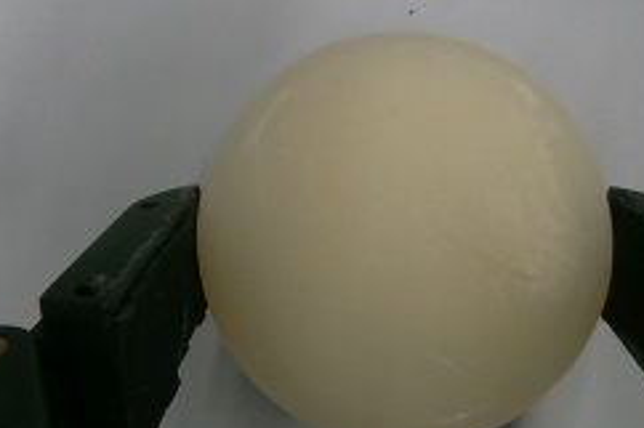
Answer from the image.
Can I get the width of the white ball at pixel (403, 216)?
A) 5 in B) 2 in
B
